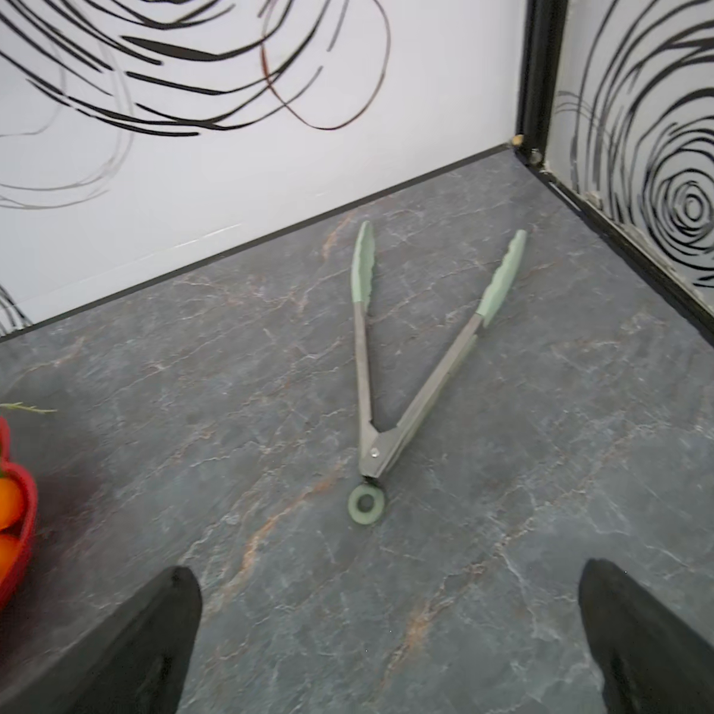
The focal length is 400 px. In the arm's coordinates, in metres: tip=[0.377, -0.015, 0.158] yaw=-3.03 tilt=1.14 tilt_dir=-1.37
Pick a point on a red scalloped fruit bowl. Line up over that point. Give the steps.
Red scalloped fruit bowl: pixel (10, 467)
Where the gripper would land: (447, 645)
Gap right in the image ≈ -0.270 m
Gap up in the image ≈ 0.087 m
Image right, in the arm's axes = (cos(yaw), sin(yaw)) = (cos(-3.03), sin(-3.03)) = (-0.994, -0.111)
Image up, in the arm's axes = (-sin(yaw), cos(yaw)) = (0.111, -0.994)
Move = gap right * image right + gap up * image up = -0.270 * (-0.994, -0.111) + 0.087 * (0.111, -0.994) = (0.278, -0.057) m
New position = tip + move = (0.377, -0.015) + (0.278, -0.057) = (0.655, -0.072) m
Length of the move = sqrt(0.278^2 + (-0.057)^2) = 0.284 m
Already lined up (within 0.02 m)? 0.284 >= 0.02, so no
